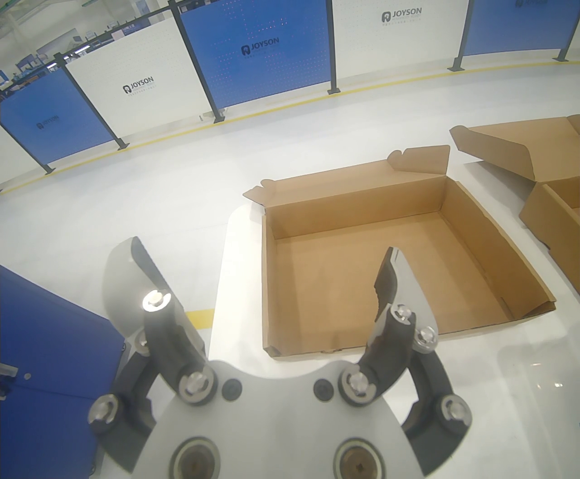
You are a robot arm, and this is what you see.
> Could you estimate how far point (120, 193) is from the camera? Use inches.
88.2 in
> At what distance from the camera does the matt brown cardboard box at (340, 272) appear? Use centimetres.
34.4 cm
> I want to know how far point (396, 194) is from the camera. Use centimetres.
36.4 cm
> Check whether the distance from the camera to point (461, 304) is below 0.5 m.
yes
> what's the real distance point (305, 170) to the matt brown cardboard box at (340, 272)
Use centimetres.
159.2 cm
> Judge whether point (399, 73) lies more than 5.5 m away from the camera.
no
